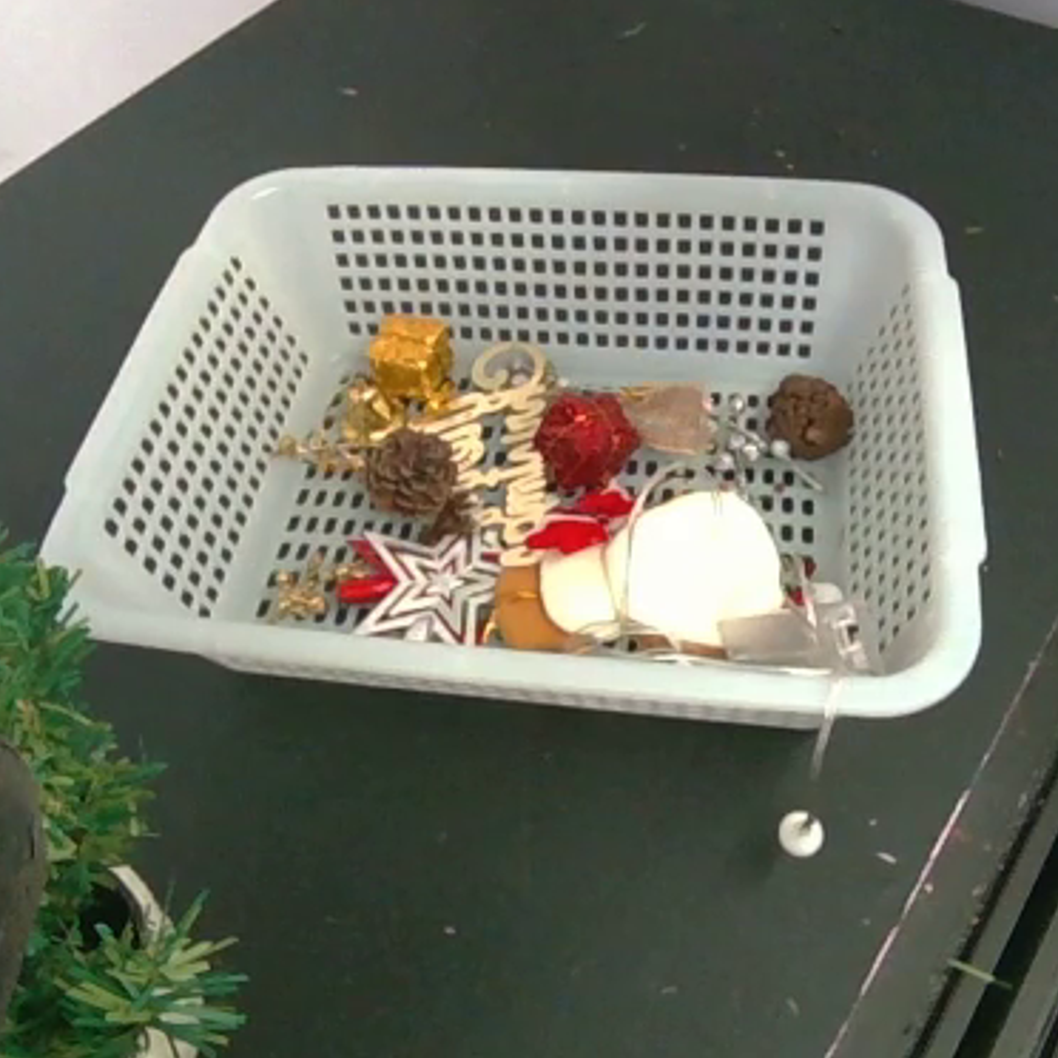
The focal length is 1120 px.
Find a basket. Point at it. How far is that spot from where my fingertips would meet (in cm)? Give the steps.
Where the fingertips would meet: pixel (563, 797), depth ≈ 9.6 cm
Basket: pixel (732, 282), depth ≈ 55.7 cm
Ahead = object depth − fingertip depth = 55.7 − 9.6 = 46.1 cm
Right of the fingertips ≈ 8.7 cm
Down from the fingertips ≈ -9.7 cm
Distance = √(ahead² + right² + down²) = √(46.1² + 8.7² + (-9.7)²) = 47.9 cm
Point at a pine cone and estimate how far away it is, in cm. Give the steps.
Position in the image: (410, 473)
Edge pixels: (367, 461), (452, 482)
Size in pixels = √((452 − 367)² + (482 − 461)²) = 88 px
Actual size ≈ 4.1 cm
Distance = focal length × actual size ÷ size in pixels = 1120 × 4.1 ÷ 88 = 52.2 cm
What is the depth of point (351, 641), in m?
0.393
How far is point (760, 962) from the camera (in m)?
0.411
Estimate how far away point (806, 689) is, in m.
0.366
